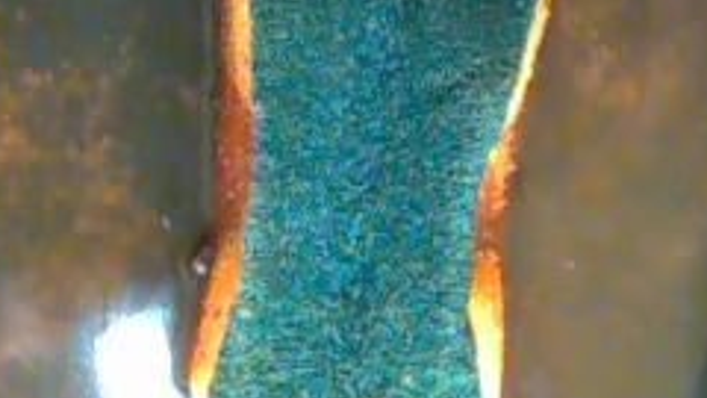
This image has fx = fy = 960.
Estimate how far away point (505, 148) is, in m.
0.148
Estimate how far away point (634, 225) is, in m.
0.179
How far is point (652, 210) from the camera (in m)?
0.178
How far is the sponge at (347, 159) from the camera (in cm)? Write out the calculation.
Physical span ≈ 4.7 cm
Endpoints: (217, 144), (507, 179)
Span in pixels = √((507 − 217)² + (179 − 144)²) = 292 px
Depth = focal length × physical span / span in pixels = 960 × 4.7 / 292 = 15.5 cm
